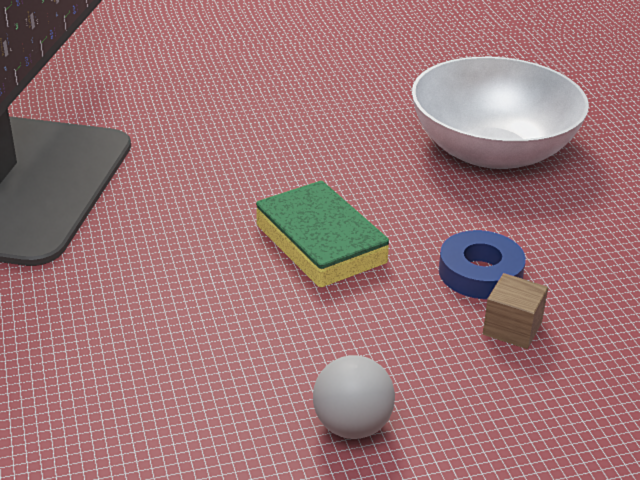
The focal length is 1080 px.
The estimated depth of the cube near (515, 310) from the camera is 81.3cm.
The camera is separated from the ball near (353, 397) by 71.4cm.
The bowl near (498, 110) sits 110.7cm from the camera.
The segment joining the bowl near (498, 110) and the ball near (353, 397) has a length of 48.7cm.
